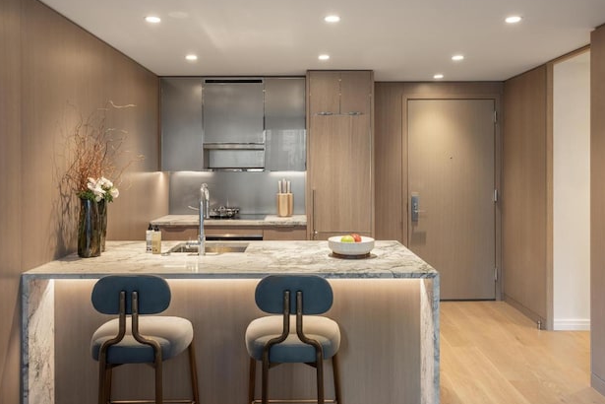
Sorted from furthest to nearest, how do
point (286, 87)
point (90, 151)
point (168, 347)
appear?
point (286, 87) → point (90, 151) → point (168, 347)

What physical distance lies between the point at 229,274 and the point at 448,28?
7.61 feet

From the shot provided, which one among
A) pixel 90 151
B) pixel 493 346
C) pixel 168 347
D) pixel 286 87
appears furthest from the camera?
pixel 286 87

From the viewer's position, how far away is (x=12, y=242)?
2764 millimetres

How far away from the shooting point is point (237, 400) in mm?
3012

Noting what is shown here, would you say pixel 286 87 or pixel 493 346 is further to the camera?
pixel 286 87

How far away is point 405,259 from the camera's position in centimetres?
309

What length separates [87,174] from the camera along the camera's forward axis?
3378 mm

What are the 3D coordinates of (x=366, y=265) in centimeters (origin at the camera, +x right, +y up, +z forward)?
(35, -34, 291)

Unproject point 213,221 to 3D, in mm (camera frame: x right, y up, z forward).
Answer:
(-872, -189, 5307)

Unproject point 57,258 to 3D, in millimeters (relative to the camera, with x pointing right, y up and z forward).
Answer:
(-1472, -340, 3234)

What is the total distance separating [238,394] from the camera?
3.01 m

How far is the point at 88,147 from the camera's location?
368cm

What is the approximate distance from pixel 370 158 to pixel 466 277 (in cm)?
189

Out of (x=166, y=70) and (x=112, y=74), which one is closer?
(x=112, y=74)

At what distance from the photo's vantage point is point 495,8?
10.8 feet

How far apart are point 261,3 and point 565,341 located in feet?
12.4

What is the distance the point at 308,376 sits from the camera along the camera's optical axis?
3.00 m

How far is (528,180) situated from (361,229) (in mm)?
1722

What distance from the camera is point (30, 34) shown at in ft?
9.73

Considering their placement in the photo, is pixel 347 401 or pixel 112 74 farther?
pixel 112 74

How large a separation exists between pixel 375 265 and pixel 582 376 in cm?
212

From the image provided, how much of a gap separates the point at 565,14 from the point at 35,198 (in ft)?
11.1
